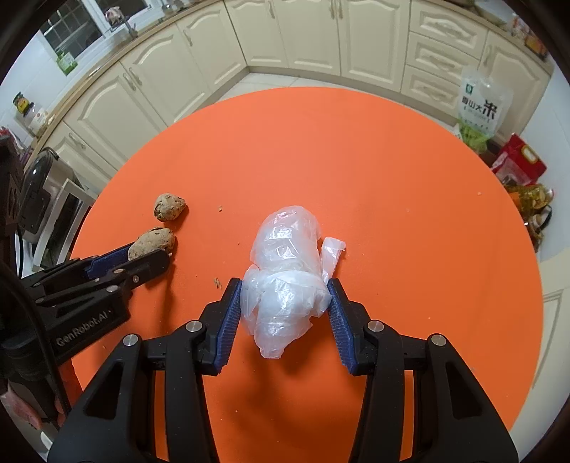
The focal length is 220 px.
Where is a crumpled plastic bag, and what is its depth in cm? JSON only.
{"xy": [285, 274], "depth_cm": 9.2}
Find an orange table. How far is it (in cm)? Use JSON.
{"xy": [392, 177], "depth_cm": 15.6}
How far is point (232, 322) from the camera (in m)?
0.086
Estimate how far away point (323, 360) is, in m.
0.118
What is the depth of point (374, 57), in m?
0.911
